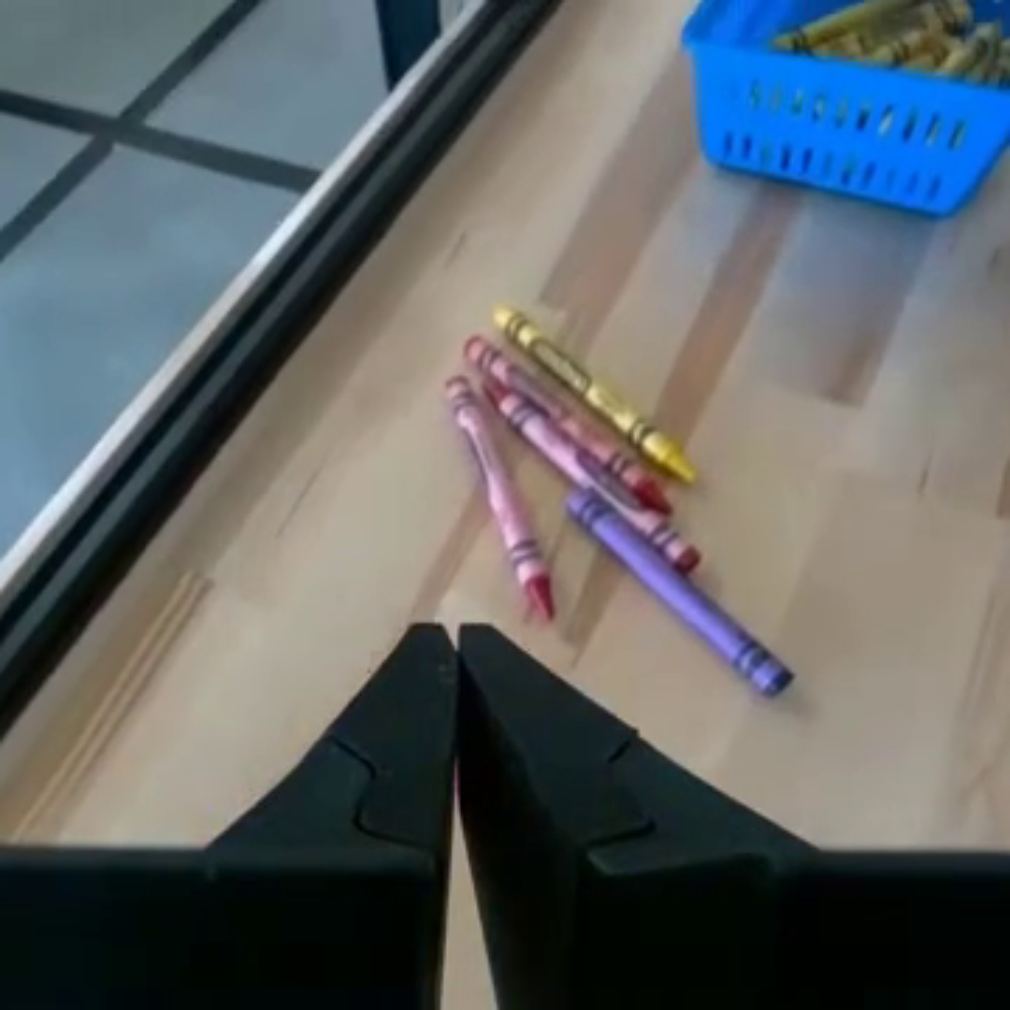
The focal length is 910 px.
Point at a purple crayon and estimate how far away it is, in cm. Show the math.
Position in the image: (742, 649)
Edges: (572, 493), (782, 688)
Apparent size = √((782 - 572)² + (688 - 493)²) = 287 px
Physical size ≈ 7.9 cm
Depth = focal length × physical size / apparent size = 910 × 7.9 / 287 = 25.0 cm
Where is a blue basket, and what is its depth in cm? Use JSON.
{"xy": [885, 136], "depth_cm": 29.6}
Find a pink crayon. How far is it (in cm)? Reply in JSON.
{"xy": [497, 486], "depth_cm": 28.2}
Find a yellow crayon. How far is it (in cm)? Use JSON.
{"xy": [646, 439], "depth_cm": 28.2}
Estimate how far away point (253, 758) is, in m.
0.255
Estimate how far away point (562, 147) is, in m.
0.371
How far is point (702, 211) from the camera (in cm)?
33.9
